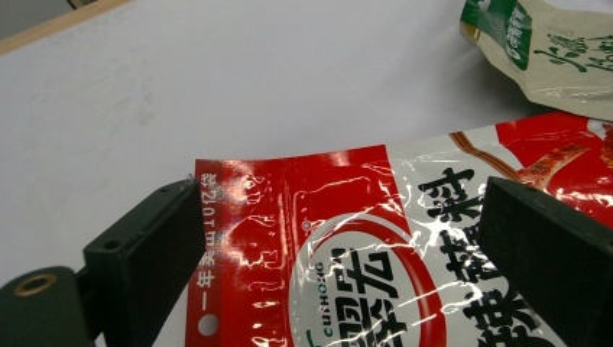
1. Find the distance between point (68, 246) and the glossy red foil packet at pixel (347, 246). (in m) Round it.
approx. 0.16 metres
2. What is the distance between the camera and point (68, 246)? (in m) Round it.
approx. 0.18 metres
3. point (159, 208) further than 0.035 metres from cam
Answer yes or no.
yes
